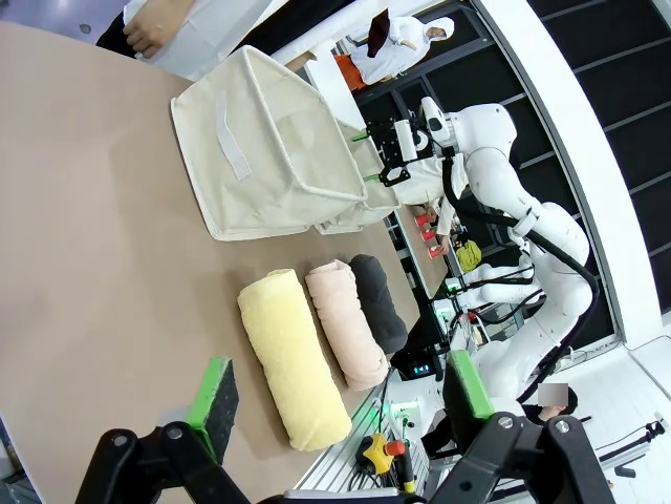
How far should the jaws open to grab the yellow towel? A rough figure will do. 7cm
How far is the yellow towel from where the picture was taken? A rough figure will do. 42cm
